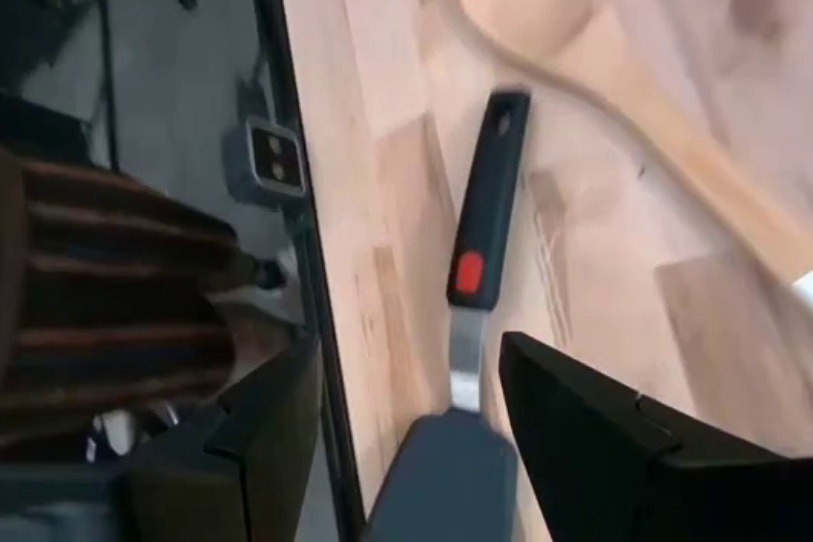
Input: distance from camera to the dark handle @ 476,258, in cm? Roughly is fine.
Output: It's roughly 24cm from the lens.
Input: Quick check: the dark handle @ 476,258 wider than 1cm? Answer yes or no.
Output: yes
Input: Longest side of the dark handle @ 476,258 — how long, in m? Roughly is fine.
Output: Roughly 0.12m at its longest.
